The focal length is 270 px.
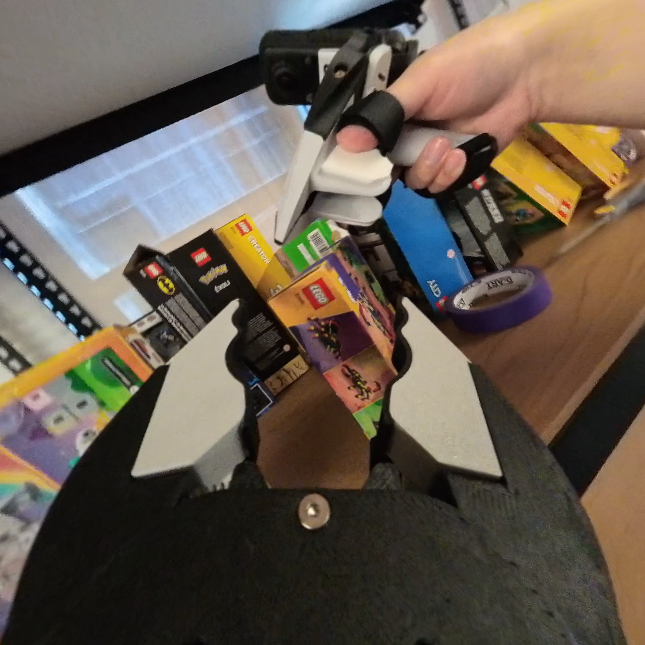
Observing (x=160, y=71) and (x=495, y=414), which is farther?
(x=160, y=71)

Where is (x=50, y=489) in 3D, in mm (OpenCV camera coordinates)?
(-149, 92, 149)

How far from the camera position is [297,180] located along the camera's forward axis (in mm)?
162

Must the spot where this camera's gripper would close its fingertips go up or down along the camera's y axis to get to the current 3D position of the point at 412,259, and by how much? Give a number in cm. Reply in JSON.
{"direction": "up", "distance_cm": 6.2}

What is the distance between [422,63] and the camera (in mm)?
152

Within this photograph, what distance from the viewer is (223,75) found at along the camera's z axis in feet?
2.053

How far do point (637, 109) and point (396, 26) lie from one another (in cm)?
97.1

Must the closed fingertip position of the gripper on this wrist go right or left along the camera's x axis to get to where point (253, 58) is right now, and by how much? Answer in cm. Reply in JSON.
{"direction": "left", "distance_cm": 16.5}

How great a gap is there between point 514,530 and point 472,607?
1.8 centimetres

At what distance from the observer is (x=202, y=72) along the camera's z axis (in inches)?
23.54

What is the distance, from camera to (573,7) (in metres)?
0.137

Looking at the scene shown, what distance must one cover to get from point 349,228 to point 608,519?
35.4 centimetres

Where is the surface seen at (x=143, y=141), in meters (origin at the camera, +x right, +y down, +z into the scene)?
(-0.392, -0.396, 0.593)

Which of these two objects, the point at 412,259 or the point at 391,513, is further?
the point at 412,259

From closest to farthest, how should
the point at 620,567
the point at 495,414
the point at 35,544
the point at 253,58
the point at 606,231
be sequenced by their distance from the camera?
the point at 35,544 → the point at 495,414 → the point at 620,567 → the point at 606,231 → the point at 253,58

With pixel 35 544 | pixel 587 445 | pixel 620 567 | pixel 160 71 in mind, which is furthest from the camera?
pixel 160 71

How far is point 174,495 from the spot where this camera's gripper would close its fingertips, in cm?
11.3

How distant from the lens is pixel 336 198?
191 mm

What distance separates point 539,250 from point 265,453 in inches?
17.28

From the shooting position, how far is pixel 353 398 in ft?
0.606

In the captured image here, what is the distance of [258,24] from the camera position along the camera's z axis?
0.569 meters

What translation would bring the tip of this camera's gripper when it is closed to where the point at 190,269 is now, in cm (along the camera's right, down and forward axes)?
(-18.4, -6.0, 22.7)

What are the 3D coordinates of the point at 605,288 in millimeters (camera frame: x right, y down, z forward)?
(252, -30, 241)

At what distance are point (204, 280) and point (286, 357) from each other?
0.552 ft

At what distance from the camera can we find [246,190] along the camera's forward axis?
697mm

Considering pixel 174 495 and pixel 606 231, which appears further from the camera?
pixel 606 231

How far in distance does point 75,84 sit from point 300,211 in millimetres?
589
